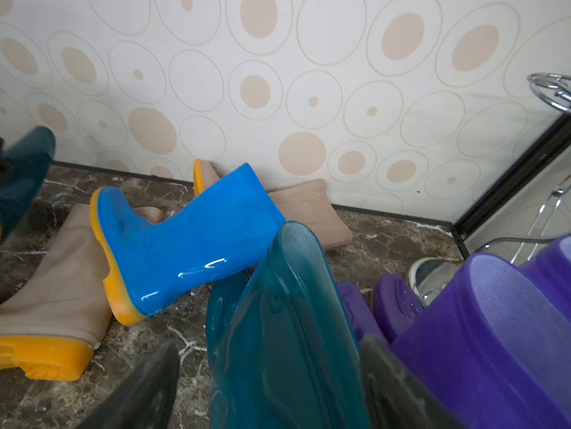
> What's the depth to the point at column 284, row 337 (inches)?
about 5.8 in
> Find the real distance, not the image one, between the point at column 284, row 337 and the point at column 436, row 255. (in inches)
about 19.8 in
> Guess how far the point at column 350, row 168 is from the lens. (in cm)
about 55.5 cm
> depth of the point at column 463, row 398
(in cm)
about 15.8 cm
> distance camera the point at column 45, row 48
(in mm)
about 404 mm
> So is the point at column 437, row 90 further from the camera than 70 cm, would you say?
no
